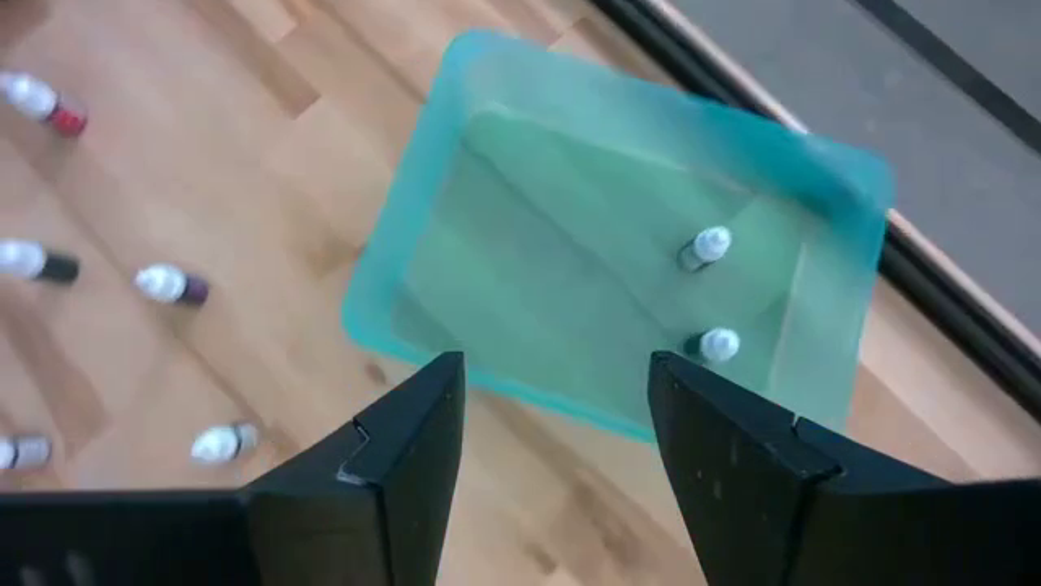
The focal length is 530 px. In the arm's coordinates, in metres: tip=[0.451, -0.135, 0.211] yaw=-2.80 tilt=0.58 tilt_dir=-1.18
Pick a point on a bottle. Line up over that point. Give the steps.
Bottle: at (30, 95)
Going straight down, the gripper lands at: (546, 399)
Error right in the picture ≈ -0.302 m
Error up in the picture ≈ 0.170 m
Picture right, in the arm's axes = (cos(yaw), sin(yaw)) = (cos(-2.80), sin(-2.80)) = (-0.942, -0.335)
Picture up, in the arm's axes = (-sin(yaw), cos(yaw)) = (0.335, -0.942)
Move = error right × picture right + error up × picture up = -0.302 × (-0.942, -0.335) + 0.170 × (0.335, -0.942) = (0.341, -0.059) m
Target = tip + move = (0.451, -0.135) + (0.341, -0.059) = (0.792, -0.194) m
Distance to move = √(0.341² + (-0.059)²) = 0.346 m
Lined up already (within 0.02 m)? 0.346 ≥ 0.02, so no
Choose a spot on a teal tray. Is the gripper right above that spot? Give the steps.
Teal tray: at (573, 168)
Going straight down, the gripper lands at: (546, 399)
Error right in the picture ≈ 0.018 m
Error up in the picture ≈ 0.150 m
Picture right, in the arm's axes = (cos(yaw), sin(yaw)) = (cos(-2.80), sin(-2.80)) = (-0.942, -0.335)
Picture up, in the arm's axes = (-sin(yaw), cos(yaw)) = (0.335, -0.942)
Move = error right × picture right + error up × picture up = 0.018 × (-0.942, -0.335) + 0.150 × (0.335, -0.942) = (0.033, -0.147) m
Target = tip + move = (0.451, -0.135) + (0.033, -0.147) = (0.484, -0.282) m
Distance to move = √(0.033² + (-0.147)²) = 0.151 m
Lined up (within 0.02 m)? 0.151 ≥ 0.02, so no
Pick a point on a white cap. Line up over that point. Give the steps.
White cap: at (160, 279)
Going straight down, the gripper lands at: (546, 399)
Error right in the picture ≈ -0.211 m
Error up in the picture ≈ 0.061 m
Picture right, in the arm's axes = (cos(yaw), sin(yaw)) = (cos(-2.80), sin(-2.80)) = (-0.942, -0.335)
Picture up, in the arm's axes = (-sin(yaw), cos(yaw)) = (0.335, -0.942)
Move = error right × picture right + error up × picture up = -0.211 × (-0.942, -0.335) + 0.061 × (0.335, -0.942) = (0.219, 0.013) m
Target = tip + move = (0.451, -0.135) + (0.219, 0.013) = (0.670, -0.122) m
Distance to move = √(0.219² + 0.013²) = 0.219 m
Lined up already (within 0.02 m)? 0.219 ≥ 0.02, so no
